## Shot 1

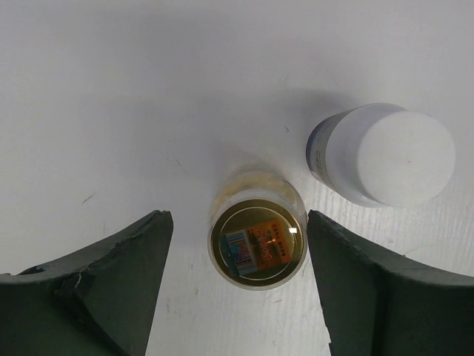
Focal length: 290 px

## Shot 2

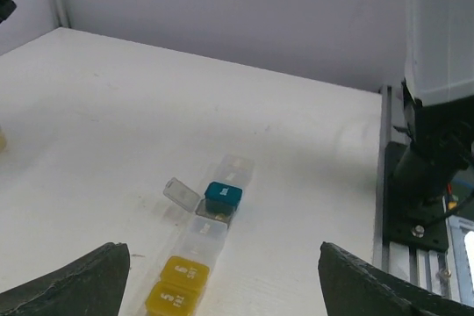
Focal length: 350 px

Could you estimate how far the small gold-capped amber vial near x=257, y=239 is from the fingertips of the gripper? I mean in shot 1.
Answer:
1.5 inches
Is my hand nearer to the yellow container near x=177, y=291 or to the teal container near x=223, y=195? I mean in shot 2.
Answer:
the yellow container
